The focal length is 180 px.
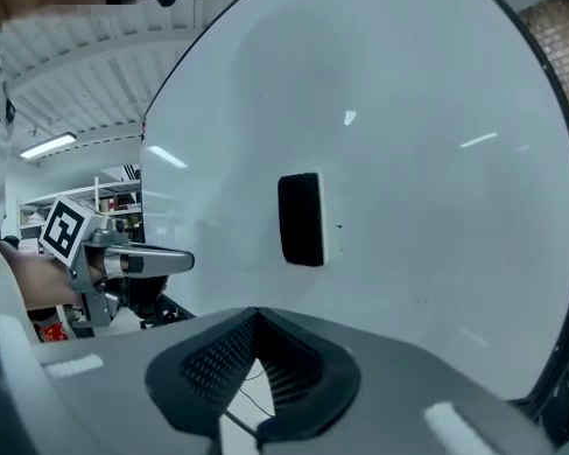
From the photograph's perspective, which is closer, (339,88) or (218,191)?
(339,88)

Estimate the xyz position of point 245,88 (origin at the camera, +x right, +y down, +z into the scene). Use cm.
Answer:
(-6.9, -27.0, 27.7)

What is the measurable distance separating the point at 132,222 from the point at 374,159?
271.8cm

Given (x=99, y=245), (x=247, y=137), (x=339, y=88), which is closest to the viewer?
(x=99, y=245)

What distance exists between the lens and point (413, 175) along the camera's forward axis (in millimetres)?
172

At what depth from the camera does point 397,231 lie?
0.187 m

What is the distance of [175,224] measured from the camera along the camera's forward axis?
463 millimetres

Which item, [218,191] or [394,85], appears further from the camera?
[218,191]

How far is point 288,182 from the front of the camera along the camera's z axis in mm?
248

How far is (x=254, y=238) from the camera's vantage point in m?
0.299

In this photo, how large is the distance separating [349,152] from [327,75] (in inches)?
4.86

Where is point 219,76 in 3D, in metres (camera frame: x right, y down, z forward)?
(-0.142, -0.357, 0.314)

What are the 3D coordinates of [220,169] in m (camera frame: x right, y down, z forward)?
(-0.128, -0.118, 0.330)

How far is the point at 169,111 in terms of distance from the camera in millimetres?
462

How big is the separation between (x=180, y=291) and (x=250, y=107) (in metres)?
0.557

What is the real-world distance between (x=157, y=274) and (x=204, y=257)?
8.39 inches

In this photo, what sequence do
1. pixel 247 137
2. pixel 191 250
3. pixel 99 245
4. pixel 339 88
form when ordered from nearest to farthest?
1. pixel 99 245
2. pixel 339 88
3. pixel 247 137
4. pixel 191 250

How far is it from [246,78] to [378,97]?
25.1cm

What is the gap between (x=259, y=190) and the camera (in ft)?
0.932

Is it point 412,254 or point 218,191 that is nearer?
point 412,254

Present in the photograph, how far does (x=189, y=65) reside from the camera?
38.9 cm

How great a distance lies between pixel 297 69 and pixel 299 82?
0.088 feet

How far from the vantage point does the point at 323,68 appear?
20.2 cm
